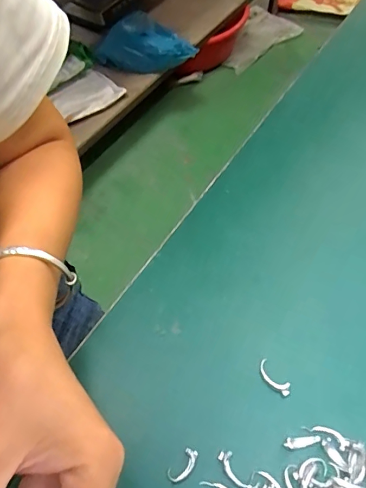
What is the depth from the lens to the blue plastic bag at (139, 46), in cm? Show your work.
Edges: (114, 24), (177, 66)
True size parallel to the image plane ≈ 23.1 cm
Size in pixels = √((177 - 114)² + (66 - 24)²) = 76 px
Focal length ≈ 430 px
Depth = focal length × true size / size in pixels = 430 × 23.1 / 76 = 130.7 cm
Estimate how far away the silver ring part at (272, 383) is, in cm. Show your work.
Edges: (259, 364), (289, 395)
True size parallel to the image plane ≈ 2.7 cm
Size in pixels = √((289 - 259)² + (395 - 364)²) = 43 px
Depth = focal length × true size / size in pixels = 430 × 2.7 / 43 = 27.0 cm
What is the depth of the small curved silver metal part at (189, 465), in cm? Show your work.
Edges: (196, 450), (170, 482)
True size parallel to the image plane ≈ 2.4 cm
Size in pixels = √((196 - 170)² + (482 - 450)²) = 41 px
Depth = focal length × true size / size in pixels = 430 × 2.4 / 41 = 25.2 cm
